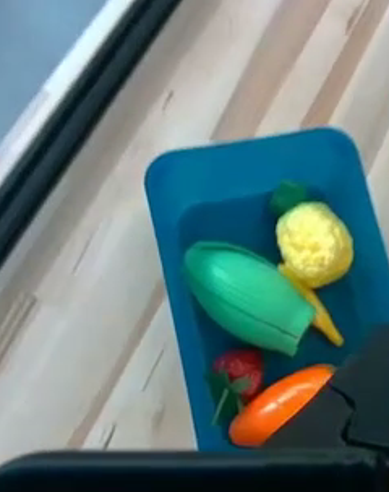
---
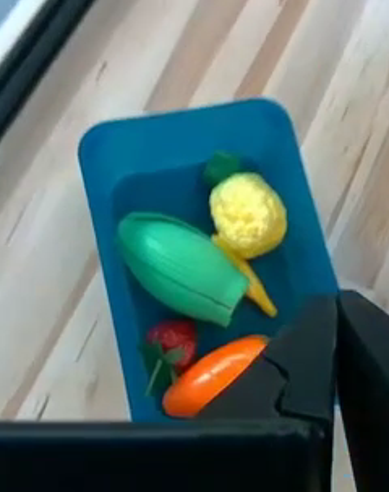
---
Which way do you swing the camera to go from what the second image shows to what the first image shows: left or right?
left

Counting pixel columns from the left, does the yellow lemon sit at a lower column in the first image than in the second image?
no

